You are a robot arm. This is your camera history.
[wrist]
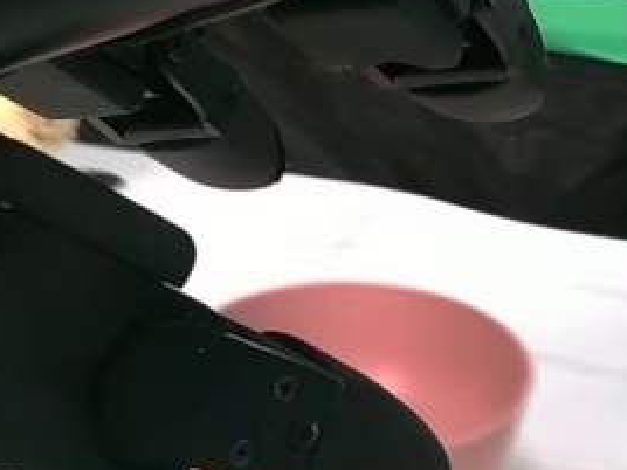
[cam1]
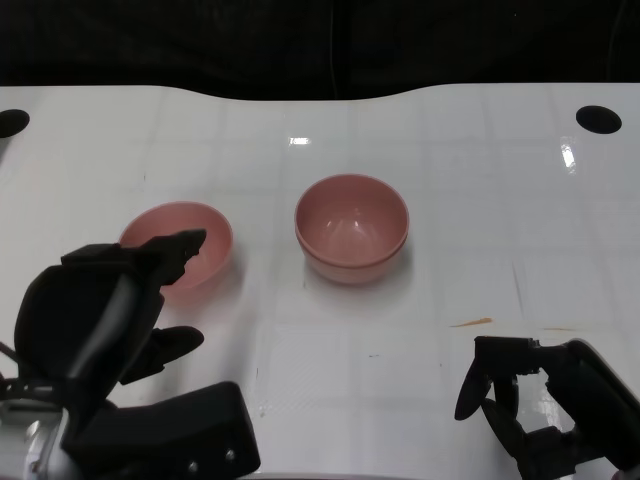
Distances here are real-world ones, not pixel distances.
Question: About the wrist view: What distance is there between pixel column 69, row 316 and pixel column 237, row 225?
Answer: roughly 0.461 metres

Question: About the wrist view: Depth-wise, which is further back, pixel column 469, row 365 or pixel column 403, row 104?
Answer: pixel column 403, row 104

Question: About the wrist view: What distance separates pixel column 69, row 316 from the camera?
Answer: roughly 0.101 metres

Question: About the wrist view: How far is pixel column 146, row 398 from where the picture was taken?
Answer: roughly 0.107 metres

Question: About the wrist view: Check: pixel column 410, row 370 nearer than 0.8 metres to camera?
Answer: yes

